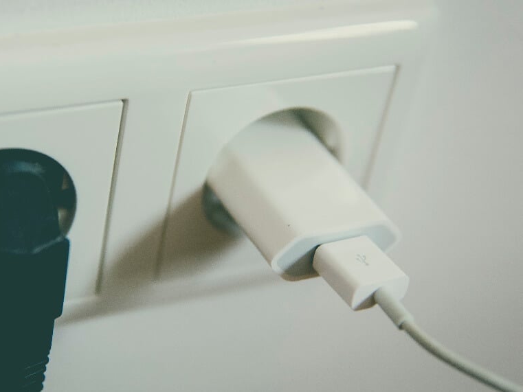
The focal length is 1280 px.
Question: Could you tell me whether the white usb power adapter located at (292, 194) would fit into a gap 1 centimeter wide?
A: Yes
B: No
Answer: B

